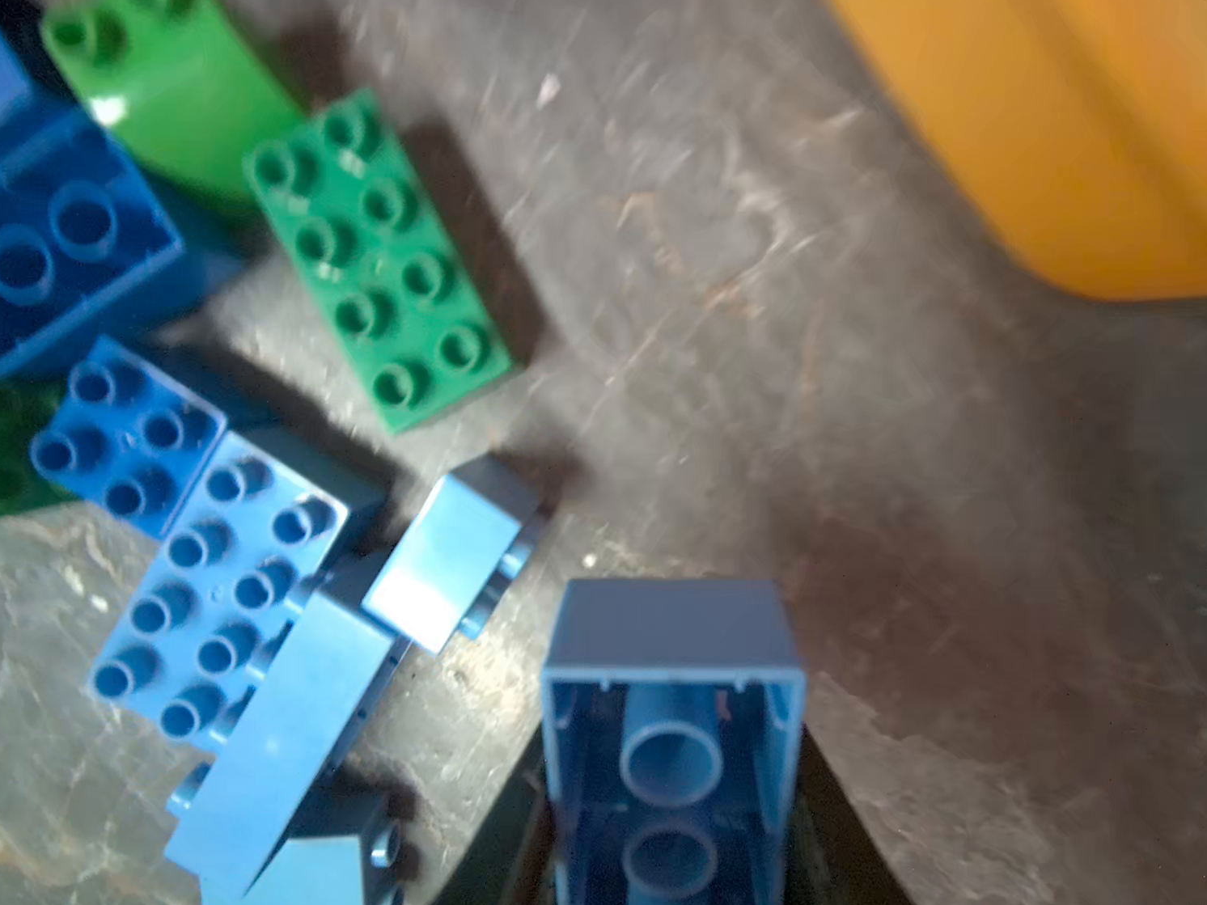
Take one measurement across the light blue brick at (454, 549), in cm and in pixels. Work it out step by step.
True span ~ 2.5 cm
Edge pixels: (412, 522), (509, 585)
Span in the image = sqrt((509 - 412)**2 + (585 - 522)**2) = 116 px
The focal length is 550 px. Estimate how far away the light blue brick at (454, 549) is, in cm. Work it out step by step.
Depth = focal length * true span / span in the image = 550 * 2.5 / 116 = 11.9 cm
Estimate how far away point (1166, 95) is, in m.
0.08
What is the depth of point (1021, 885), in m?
0.16
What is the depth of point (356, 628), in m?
0.11
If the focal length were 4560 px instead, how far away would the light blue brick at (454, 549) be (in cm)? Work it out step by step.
Depth = focal length * true span / span in the image = 4560 * 2.5 / 116 = 98.3 cm
